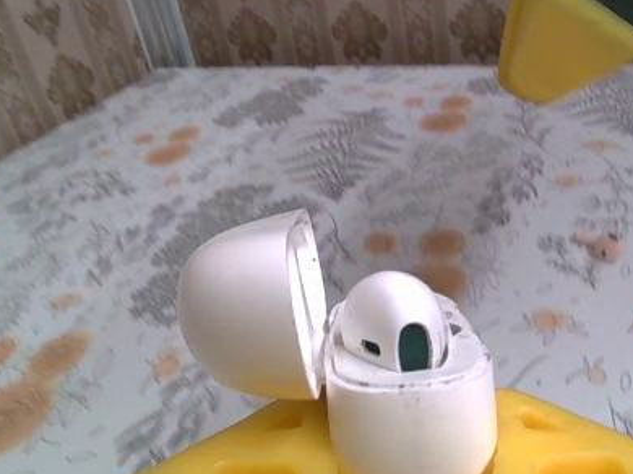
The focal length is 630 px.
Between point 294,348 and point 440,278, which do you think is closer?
point 294,348

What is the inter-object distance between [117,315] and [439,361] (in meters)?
0.335

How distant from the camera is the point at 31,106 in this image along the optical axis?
67.1cm

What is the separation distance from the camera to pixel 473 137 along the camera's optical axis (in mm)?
488

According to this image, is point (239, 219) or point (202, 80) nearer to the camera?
point (239, 219)

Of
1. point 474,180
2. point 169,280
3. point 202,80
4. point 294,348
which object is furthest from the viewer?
point 202,80

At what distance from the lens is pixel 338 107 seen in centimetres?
58.8

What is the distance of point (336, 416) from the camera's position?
0.073m

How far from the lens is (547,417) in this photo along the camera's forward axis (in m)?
0.078

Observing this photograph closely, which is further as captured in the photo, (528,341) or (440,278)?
(440,278)

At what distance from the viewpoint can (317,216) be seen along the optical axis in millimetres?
432

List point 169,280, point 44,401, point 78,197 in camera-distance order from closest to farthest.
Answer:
1. point 44,401
2. point 169,280
3. point 78,197

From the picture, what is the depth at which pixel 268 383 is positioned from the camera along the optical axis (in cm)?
7.4

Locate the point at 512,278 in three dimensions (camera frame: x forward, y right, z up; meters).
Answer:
(0.337, 0.107, -0.023)

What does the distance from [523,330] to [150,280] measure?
22.8 cm

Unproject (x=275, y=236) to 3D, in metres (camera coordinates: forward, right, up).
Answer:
(0.075, -0.005, 0.000)

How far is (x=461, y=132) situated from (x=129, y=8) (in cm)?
48.2

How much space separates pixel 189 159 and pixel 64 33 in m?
0.267

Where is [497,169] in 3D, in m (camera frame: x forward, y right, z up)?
(0.436, 0.129, 0.048)

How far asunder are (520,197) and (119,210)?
294 millimetres

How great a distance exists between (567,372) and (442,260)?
4.22 inches

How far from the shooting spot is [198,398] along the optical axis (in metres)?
0.313

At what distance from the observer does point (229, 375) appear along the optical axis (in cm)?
7.6
